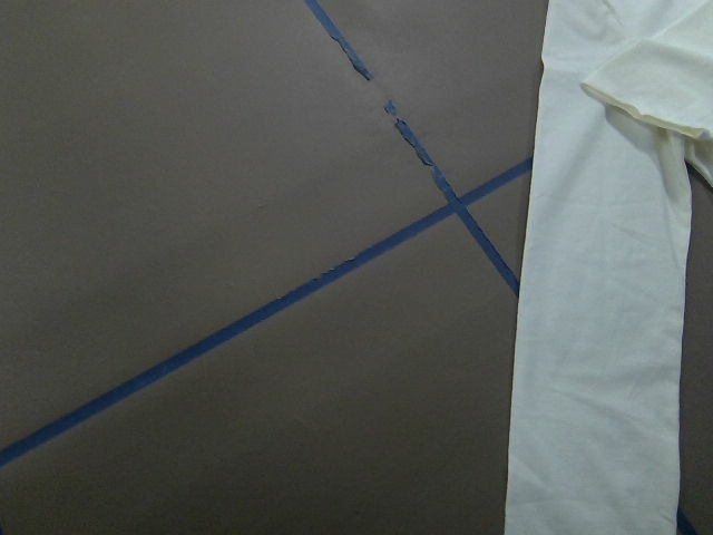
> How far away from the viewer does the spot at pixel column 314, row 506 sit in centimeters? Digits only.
35.6
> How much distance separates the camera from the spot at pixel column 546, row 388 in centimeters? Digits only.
39.3
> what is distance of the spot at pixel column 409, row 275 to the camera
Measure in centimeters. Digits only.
41.4
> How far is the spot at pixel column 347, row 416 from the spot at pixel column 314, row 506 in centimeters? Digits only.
6.4
